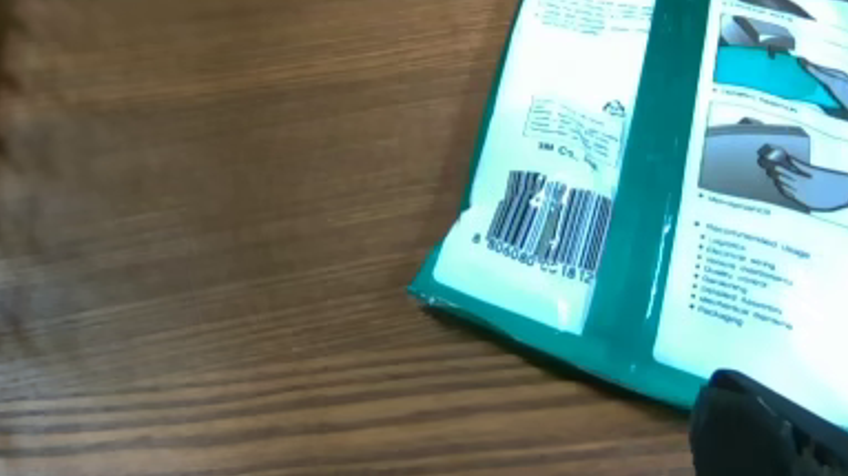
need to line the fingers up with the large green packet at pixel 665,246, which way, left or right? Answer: Right, no doubt.
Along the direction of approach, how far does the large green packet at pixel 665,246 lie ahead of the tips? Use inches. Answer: I'd say 4.8 in.
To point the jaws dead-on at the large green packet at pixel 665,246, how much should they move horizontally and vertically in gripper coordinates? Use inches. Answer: You'd move 4.2 in to the right and 2.1 in down.
